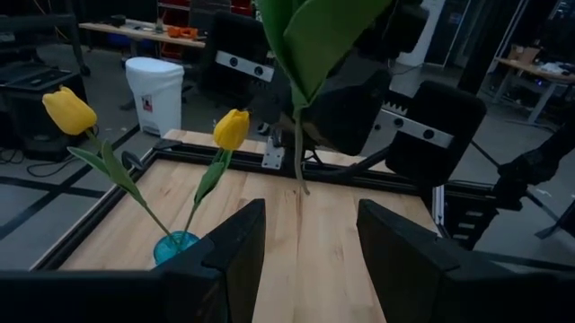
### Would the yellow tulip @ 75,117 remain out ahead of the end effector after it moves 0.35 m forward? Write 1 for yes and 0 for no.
0

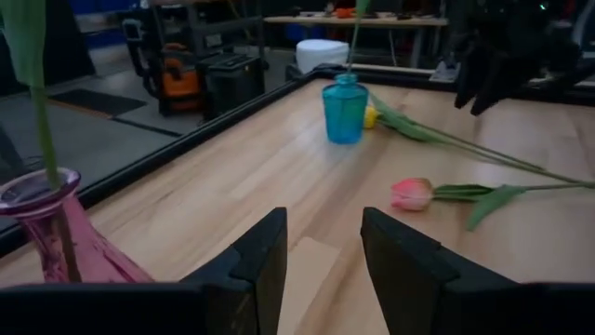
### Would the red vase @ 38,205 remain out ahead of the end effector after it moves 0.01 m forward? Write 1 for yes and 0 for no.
1

